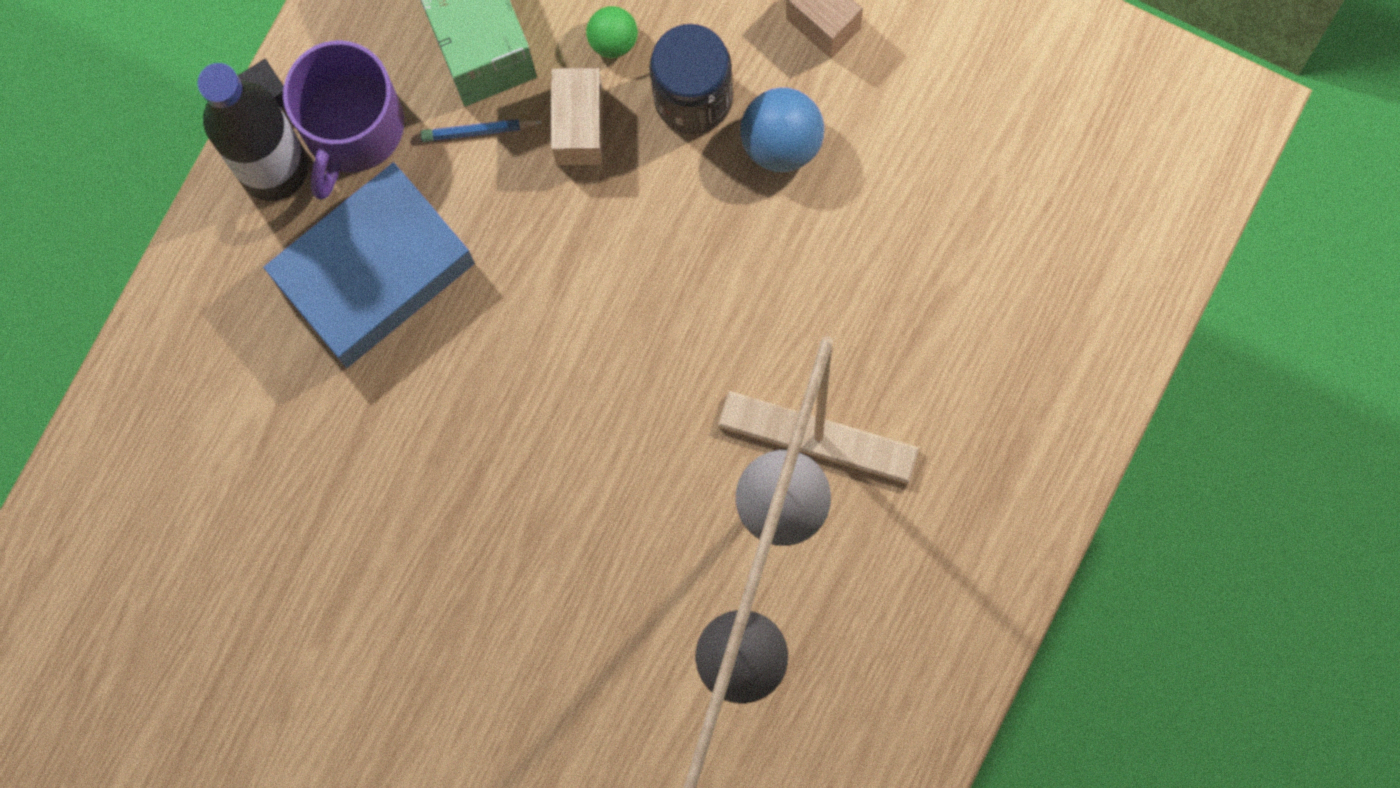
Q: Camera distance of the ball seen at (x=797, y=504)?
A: 1.90 m.
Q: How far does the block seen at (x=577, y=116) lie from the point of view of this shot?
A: 2.25 m.
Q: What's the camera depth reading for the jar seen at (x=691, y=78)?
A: 2.20 m.
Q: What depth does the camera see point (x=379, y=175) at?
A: 2.25 m.
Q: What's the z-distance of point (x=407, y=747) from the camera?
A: 2.21 m.
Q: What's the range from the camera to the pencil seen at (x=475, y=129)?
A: 2.29 m.
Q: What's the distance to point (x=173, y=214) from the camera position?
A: 2.29 m.
